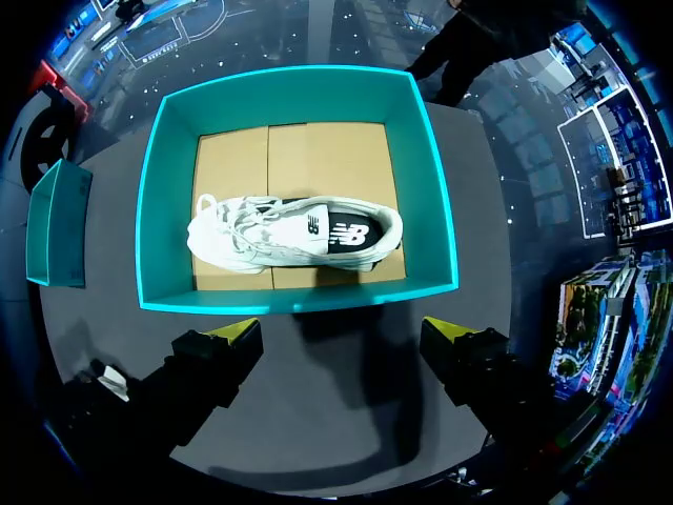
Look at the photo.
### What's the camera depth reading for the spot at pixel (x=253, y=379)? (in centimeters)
31.1

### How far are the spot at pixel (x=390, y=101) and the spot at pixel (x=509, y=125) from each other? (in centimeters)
187.2

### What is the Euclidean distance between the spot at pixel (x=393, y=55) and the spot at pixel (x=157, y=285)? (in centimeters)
192.2

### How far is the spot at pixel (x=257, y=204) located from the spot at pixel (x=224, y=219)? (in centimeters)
4.7

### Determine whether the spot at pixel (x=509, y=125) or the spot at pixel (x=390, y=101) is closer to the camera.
spot at pixel (x=390, y=101)

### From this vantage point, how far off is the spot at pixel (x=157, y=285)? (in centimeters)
21.0

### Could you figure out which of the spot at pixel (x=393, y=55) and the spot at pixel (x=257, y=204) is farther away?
spot at pixel (x=393, y=55)

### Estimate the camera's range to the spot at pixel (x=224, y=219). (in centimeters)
25.5

